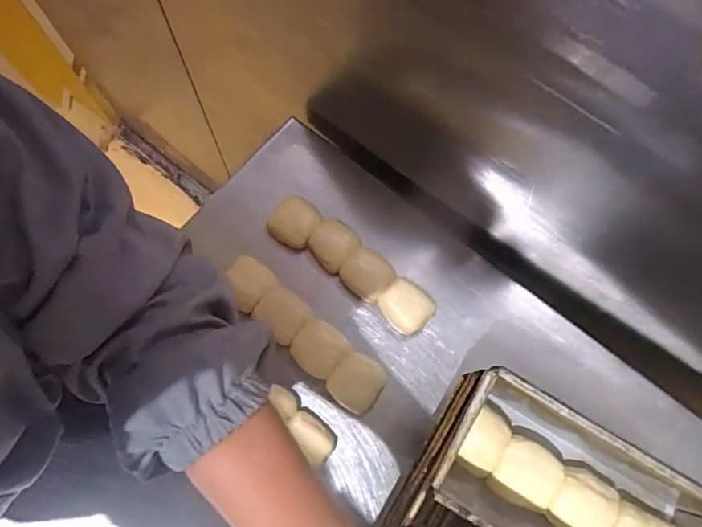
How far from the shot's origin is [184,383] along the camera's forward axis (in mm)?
279

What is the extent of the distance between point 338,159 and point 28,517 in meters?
0.49

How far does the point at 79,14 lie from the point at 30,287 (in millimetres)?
950

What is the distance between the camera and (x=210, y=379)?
0.940 feet

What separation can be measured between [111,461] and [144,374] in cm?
27.3

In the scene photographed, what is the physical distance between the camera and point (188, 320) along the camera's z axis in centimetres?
29.9

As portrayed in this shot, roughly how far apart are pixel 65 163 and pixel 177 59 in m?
0.84

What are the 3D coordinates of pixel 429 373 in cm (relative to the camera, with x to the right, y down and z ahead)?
(8.5, 11.8, 53.0)

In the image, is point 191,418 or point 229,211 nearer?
point 191,418

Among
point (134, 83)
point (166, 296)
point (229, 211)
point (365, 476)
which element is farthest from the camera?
point (134, 83)

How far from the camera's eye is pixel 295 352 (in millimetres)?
515

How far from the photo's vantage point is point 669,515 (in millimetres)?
400

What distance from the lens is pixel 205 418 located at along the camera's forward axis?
0.923 ft

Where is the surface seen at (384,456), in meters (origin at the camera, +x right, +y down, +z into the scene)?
(0.034, 0.198, 0.504)

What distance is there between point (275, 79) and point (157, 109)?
0.65 meters

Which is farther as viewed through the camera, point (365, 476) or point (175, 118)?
point (175, 118)

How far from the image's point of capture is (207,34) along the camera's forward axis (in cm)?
62.3

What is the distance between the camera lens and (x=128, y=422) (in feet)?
0.90

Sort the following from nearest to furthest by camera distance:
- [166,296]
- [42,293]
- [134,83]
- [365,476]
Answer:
[42,293]
[166,296]
[365,476]
[134,83]

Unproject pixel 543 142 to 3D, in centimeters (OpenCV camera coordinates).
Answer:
(24.2, -15.2, 61.8)

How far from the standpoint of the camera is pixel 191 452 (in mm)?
285

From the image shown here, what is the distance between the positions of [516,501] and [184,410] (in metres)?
0.27

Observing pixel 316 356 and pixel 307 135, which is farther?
pixel 307 135
